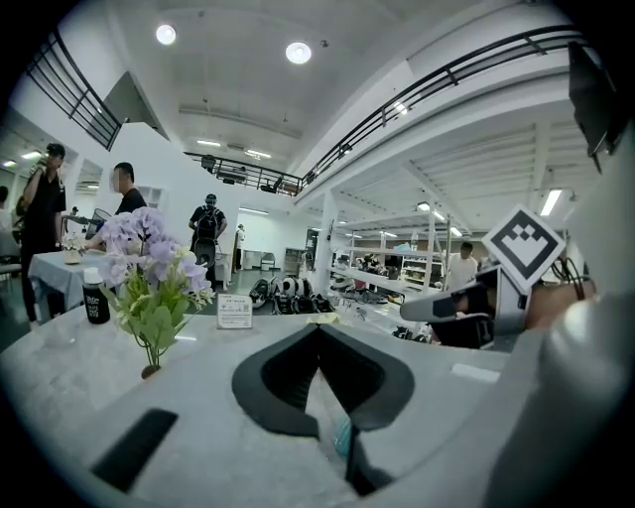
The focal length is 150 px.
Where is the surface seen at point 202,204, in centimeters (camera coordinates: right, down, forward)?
(-250.0, -97.0, 274.2)

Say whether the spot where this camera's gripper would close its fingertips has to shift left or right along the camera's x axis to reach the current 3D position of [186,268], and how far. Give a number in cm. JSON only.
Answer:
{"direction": "left", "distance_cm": 14.6}

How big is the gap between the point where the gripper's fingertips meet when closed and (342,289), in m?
2.45

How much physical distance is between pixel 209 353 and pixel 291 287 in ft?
8.84

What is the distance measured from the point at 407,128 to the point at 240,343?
243.0 cm

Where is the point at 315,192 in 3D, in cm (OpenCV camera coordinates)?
(-6.6, -147.7, 378.9)

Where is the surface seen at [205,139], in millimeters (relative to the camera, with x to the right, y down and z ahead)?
(-5316, -5244, 5189)

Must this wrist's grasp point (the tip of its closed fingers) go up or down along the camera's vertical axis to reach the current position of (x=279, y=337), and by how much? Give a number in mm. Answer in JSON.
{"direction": "down", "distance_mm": 240}

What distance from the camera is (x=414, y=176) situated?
2.02 m

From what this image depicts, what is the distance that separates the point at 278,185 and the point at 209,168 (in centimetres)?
246.0

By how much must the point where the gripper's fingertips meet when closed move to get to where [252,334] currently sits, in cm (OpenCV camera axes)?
(-22.1, 22.8, 32.1)

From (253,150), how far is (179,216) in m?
5.82

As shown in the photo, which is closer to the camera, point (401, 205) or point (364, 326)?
point (364, 326)

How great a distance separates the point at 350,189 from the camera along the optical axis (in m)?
3.37

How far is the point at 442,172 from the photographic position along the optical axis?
6.484 ft

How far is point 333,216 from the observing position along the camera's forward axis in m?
3.09

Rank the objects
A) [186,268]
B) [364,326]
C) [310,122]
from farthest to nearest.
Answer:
[310,122] > [364,326] > [186,268]

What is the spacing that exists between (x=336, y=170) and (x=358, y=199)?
1.45 meters

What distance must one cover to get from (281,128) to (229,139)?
2.66m

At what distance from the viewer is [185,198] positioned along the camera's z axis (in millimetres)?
2487

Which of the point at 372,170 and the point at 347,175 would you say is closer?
the point at 372,170

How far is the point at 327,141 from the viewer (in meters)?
4.63

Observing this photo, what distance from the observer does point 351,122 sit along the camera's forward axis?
11.745ft

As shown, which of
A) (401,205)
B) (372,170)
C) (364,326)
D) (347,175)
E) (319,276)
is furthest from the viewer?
(401,205)

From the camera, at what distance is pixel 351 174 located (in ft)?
7.97

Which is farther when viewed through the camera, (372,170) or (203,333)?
(372,170)

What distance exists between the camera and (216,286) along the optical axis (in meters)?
2.67
